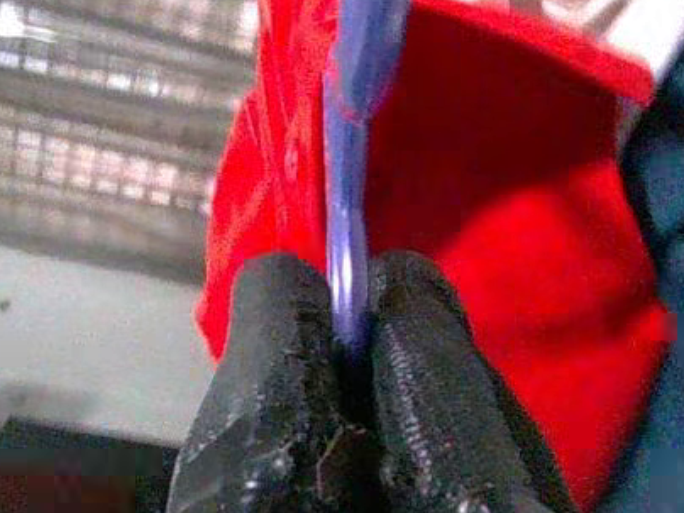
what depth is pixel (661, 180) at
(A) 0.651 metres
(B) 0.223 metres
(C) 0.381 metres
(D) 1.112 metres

(B) 0.223 metres

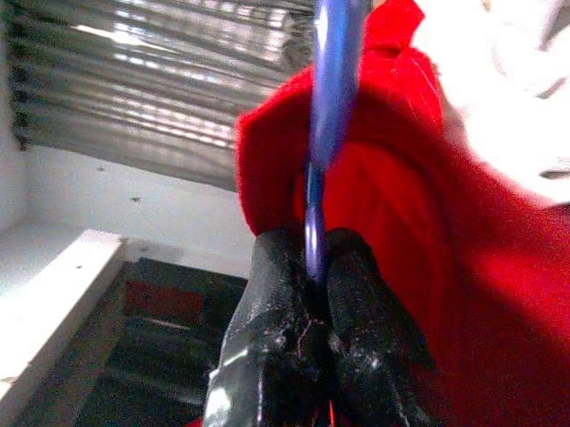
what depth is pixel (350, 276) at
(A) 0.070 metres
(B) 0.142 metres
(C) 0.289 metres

(A) 0.070 metres

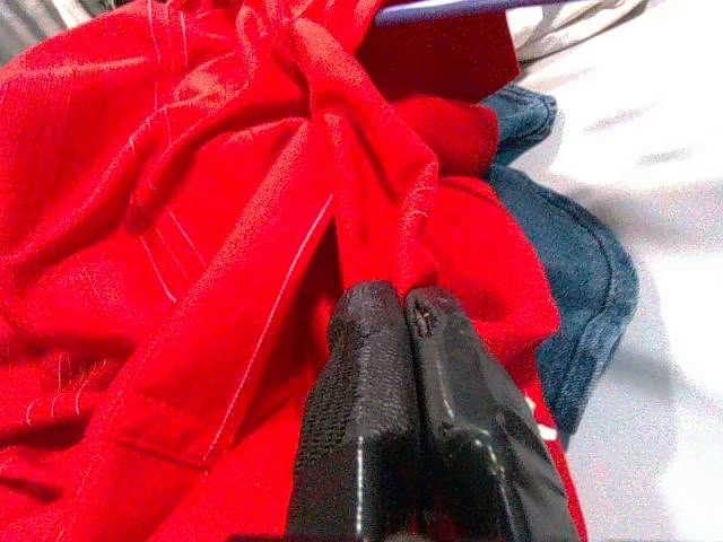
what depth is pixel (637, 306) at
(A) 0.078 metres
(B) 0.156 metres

(B) 0.156 metres

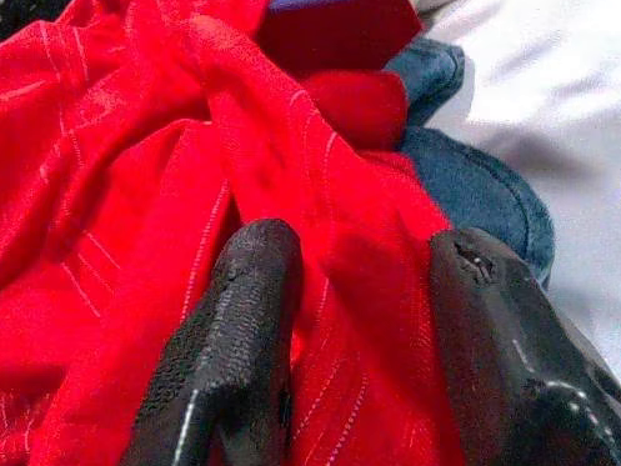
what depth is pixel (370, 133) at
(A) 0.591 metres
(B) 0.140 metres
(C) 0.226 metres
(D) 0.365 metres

(C) 0.226 metres

